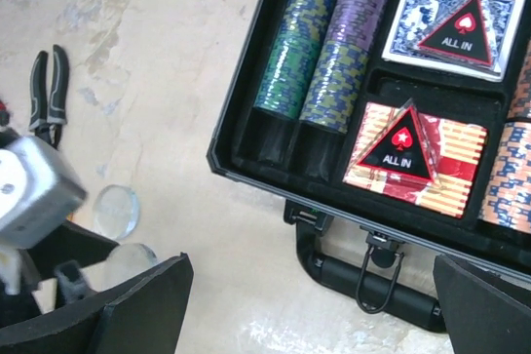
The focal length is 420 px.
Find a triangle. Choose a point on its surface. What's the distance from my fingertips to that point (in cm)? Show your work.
Where the fingertips would meet: pixel (312, 260), depth ~ 14.6 cm
Triangle: pixel (456, 40), depth ~ 30.6 cm
Forward = object depth - fingertip depth = 30.6 - 14.6 = 16.0 cm
Right of the fingertips ~ 10.2 cm
Down from the fingertips ~ -11.9 cm
Distance = sqrt(forward**2 + right**2 + down**2) = sqrt(16.0**2 + 10.2**2 + (-11.9)**2) = 22.4 cm
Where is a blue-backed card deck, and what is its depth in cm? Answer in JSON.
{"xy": [428, 3], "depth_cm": 32.5}
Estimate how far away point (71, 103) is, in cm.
50.5
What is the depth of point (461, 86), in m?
0.31
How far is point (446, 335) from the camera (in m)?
0.31
